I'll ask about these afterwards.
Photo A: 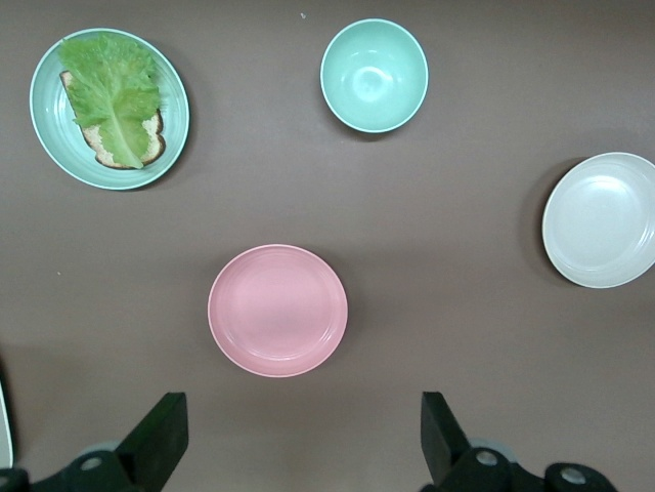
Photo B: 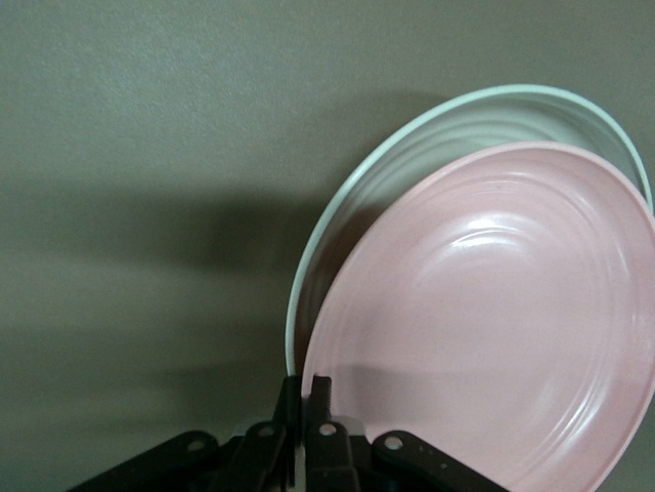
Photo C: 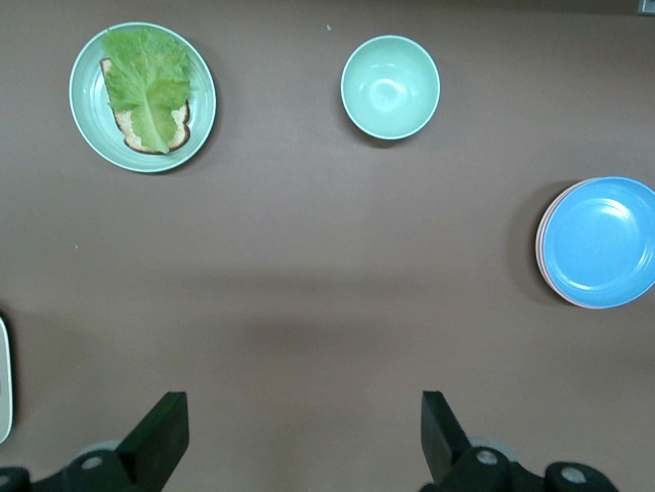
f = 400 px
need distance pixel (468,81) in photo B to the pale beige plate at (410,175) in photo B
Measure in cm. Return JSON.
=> {"answer_cm": 5.7}
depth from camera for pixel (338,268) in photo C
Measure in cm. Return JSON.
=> {"answer_cm": 61.4}
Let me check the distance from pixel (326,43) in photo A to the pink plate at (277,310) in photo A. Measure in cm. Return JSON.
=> {"answer_cm": 37.7}
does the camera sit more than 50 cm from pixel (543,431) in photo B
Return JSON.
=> {"answer": false}
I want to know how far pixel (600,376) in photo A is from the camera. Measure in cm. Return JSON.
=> {"answer_cm": 63.1}
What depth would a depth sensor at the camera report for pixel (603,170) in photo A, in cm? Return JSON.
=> {"answer_cm": 56.3}
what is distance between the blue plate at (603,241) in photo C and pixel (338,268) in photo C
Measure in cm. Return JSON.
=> {"answer_cm": 41.8}
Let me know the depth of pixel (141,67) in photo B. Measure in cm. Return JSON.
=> {"answer_cm": 14.9}
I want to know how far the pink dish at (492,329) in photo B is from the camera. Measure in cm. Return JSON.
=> {"answer_cm": 19.3}
